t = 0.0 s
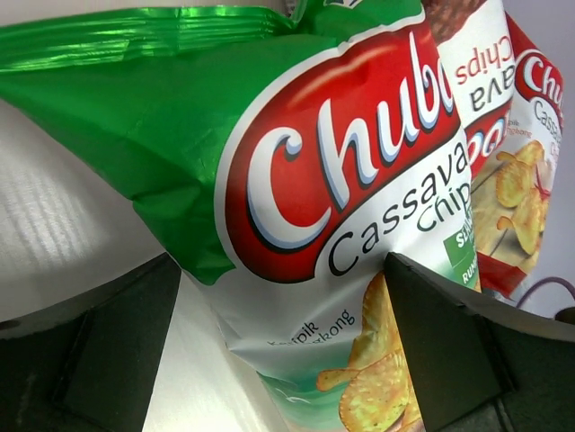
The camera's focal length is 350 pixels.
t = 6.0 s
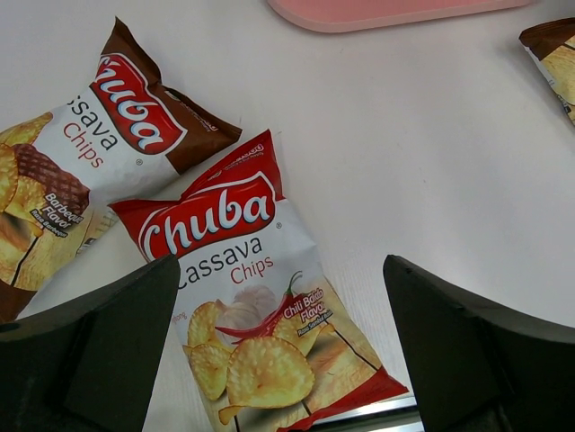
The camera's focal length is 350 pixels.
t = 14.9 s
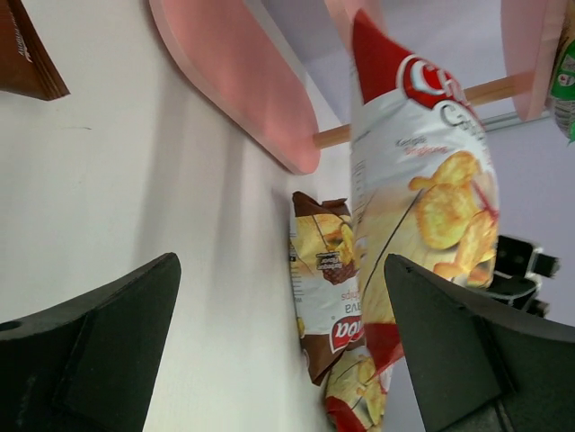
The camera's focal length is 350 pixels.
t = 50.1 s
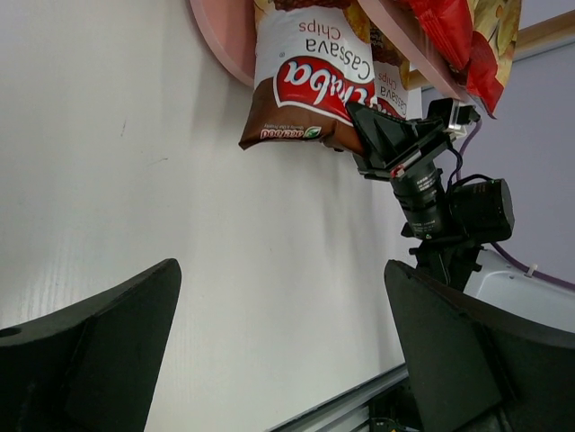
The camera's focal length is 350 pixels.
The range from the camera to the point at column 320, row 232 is 531 millimetres.
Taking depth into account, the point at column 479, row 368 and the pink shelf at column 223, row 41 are 392 millimetres apart.
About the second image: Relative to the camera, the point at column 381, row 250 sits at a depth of 372 millimetres.
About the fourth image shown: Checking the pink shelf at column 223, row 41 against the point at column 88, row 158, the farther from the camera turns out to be the pink shelf at column 223, row 41.
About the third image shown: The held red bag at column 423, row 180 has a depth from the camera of 248 millimetres.
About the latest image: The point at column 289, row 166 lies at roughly 487 millimetres from the camera.
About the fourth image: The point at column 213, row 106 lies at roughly 394 millimetres from the camera.
